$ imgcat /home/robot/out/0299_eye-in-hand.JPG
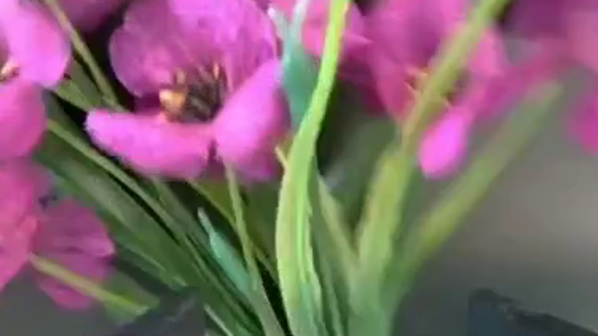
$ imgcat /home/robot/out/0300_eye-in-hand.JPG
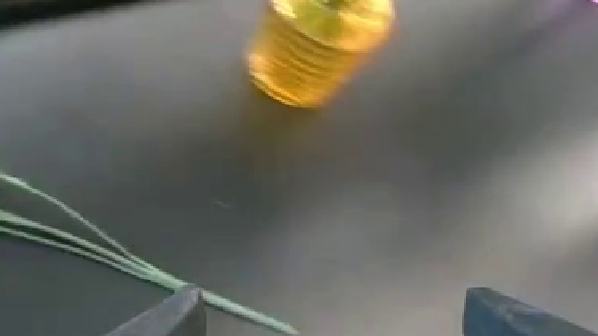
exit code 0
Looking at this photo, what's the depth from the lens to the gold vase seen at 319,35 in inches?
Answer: ~11.7 inches.
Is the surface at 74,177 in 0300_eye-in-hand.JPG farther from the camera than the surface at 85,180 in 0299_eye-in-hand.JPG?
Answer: Yes.
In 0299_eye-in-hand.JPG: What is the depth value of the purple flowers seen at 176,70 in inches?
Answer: ~3.9 inches.
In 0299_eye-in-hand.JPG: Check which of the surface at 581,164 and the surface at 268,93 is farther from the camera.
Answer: The surface at 581,164.
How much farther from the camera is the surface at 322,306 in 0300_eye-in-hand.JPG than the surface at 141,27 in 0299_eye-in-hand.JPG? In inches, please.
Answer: 8.3 inches.
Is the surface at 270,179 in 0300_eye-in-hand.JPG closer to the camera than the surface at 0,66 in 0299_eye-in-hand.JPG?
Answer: No.
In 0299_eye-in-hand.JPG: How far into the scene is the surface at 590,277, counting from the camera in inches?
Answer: ~5.9 inches.
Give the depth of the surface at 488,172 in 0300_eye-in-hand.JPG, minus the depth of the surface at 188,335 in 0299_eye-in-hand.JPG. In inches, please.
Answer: 12.1 inches.
